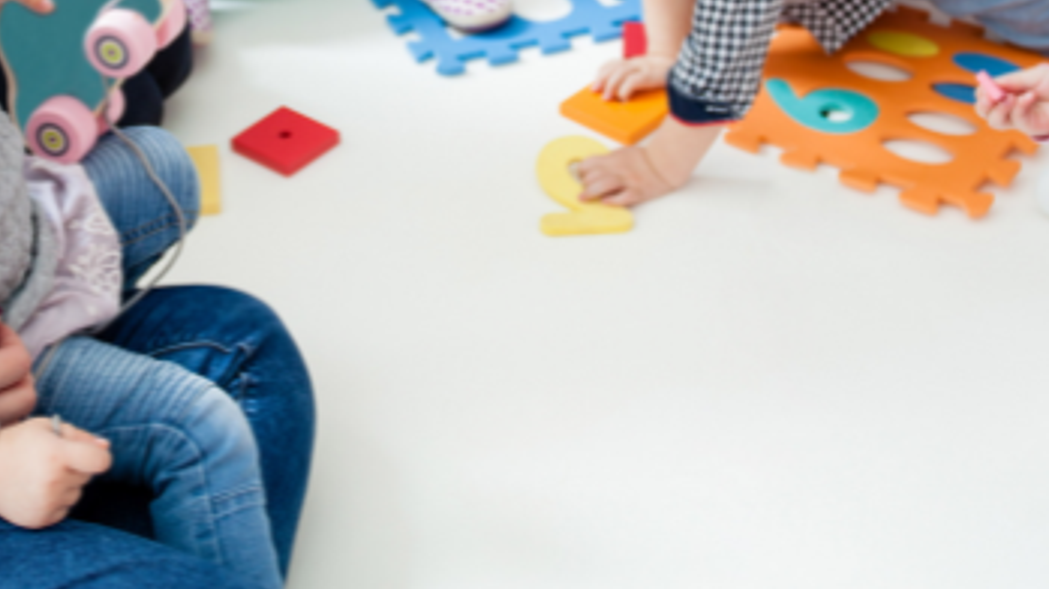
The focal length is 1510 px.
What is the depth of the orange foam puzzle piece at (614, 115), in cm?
178.6
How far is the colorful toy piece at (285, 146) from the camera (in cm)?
176.9
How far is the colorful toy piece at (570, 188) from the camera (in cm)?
166.0
